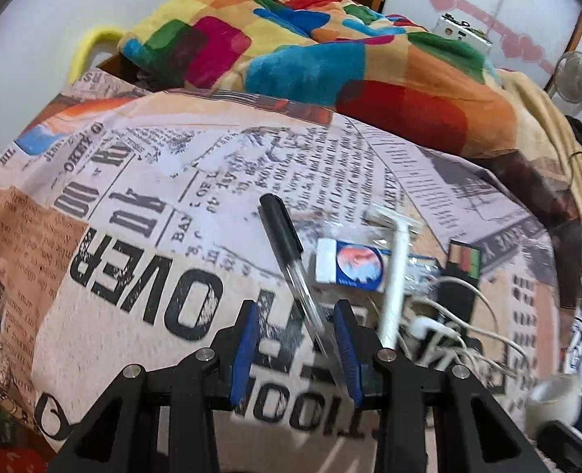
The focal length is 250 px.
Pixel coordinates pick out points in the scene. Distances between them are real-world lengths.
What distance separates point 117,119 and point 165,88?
0.232 meters

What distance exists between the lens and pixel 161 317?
116mm

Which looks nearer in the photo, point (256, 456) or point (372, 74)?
point (256, 456)

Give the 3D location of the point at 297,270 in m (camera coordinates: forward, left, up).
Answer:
(0.133, -0.003, -0.018)

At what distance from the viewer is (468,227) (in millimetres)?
166

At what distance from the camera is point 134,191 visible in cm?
15.6

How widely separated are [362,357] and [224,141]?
0.582 ft

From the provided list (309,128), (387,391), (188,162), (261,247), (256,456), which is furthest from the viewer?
(309,128)

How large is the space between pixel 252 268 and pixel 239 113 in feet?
0.494

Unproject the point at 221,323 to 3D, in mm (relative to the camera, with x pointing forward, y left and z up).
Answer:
(118, 35, -44)

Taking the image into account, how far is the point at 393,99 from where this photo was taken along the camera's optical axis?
254 millimetres

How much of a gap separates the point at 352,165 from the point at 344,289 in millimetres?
99

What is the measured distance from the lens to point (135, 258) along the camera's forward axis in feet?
0.431

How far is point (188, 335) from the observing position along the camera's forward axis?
11.3 centimetres

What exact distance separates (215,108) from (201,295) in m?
0.179

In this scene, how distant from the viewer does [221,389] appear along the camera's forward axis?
0.062 metres

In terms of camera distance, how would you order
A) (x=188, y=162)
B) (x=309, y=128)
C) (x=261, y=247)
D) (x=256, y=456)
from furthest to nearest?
(x=309, y=128)
(x=188, y=162)
(x=261, y=247)
(x=256, y=456)

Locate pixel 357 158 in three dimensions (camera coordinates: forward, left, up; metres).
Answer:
(0.186, -0.052, 0.061)

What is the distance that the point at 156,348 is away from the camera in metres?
0.107

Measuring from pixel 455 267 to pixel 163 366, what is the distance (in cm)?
16.4

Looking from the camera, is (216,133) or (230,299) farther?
(216,133)

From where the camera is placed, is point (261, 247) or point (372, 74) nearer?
point (261, 247)

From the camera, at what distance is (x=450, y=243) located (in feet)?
0.421
